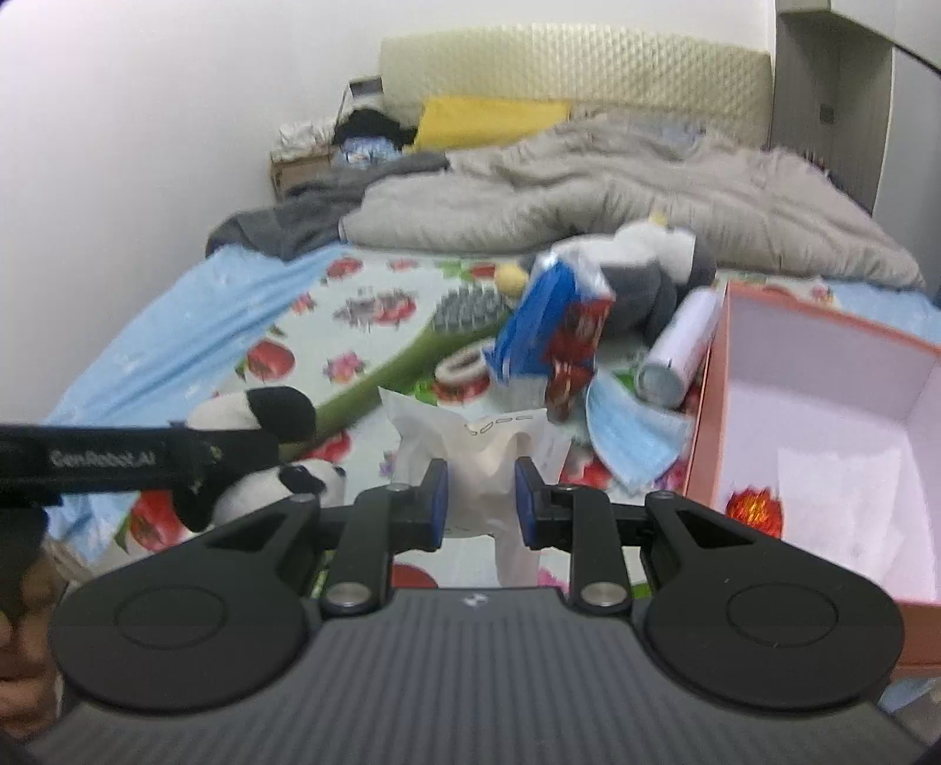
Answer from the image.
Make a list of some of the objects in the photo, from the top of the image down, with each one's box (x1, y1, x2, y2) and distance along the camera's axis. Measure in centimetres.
yellow pillow: [414, 97, 570, 149], 161.4 cm
gray plush toy: [552, 217, 717, 347], 49.9 cm
green massage brush: [316, 283, 509, 441], 51.8 cm
white cylindrical can: [635, 287, 722, 409], 41.7 cm
red shiny wrapper: [545, 298, 613, 420], 42.0 cm
white tape roll: [435, 338, 494, 388], 50.6 cm
blue face mask: [586, 370, 693, 491], 39.2 cm
panda plush toy: [173, 387, 346, 533], 20.1 cm
red shiny wrapper: [726, 487, 783, 539], 29.0 cm

